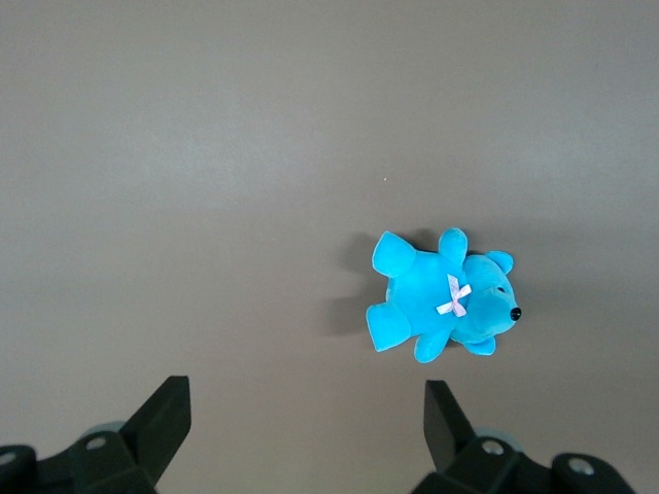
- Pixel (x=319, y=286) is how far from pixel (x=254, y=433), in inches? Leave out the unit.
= 9.8
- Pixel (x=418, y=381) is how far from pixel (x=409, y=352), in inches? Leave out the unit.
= 1.9
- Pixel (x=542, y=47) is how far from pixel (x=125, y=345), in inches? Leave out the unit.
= 27.1
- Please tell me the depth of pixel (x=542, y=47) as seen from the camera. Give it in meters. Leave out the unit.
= 0.486
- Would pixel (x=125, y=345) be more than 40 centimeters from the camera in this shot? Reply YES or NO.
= YES.
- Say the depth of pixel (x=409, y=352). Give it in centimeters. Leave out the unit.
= 58.7
